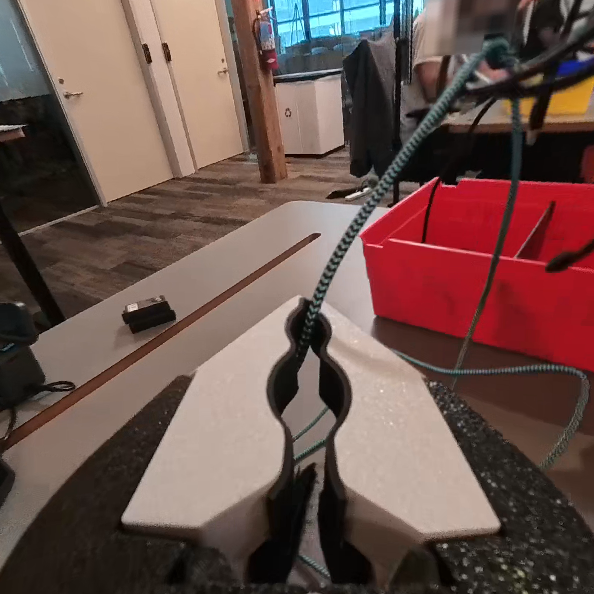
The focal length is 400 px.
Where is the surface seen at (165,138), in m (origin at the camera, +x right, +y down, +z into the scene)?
(-1.368, -1.617, 4.475)

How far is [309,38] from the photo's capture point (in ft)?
17.64

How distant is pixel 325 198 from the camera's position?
329.8 cm

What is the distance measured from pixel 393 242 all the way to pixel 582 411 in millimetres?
215

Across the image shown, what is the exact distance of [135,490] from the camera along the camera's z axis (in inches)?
2.62

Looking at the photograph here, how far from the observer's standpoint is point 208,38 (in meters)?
4.74

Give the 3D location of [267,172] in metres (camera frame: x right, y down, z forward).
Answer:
(-0.269, -1.121, 3.911)

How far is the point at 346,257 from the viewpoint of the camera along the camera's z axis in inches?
24.44

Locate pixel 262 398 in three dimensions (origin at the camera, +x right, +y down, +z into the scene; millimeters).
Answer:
(-8, 23, 87)

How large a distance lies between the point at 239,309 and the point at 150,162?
4359mm

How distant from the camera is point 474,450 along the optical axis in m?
0.07

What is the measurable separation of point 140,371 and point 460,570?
429mm

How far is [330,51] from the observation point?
519.9cm

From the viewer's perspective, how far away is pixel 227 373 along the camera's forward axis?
9.6 cm

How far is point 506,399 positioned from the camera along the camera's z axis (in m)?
0.33

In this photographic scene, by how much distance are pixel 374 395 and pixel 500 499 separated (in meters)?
0.03
